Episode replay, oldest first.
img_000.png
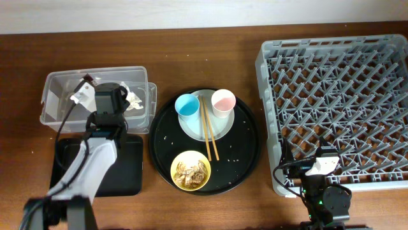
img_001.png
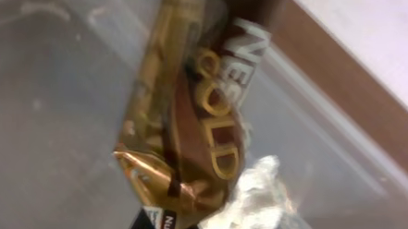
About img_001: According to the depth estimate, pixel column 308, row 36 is 40.2cm from the camera.
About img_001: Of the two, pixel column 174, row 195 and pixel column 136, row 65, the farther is pixel column 136, row 65.
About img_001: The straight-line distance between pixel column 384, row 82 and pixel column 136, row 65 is 32.5cm.
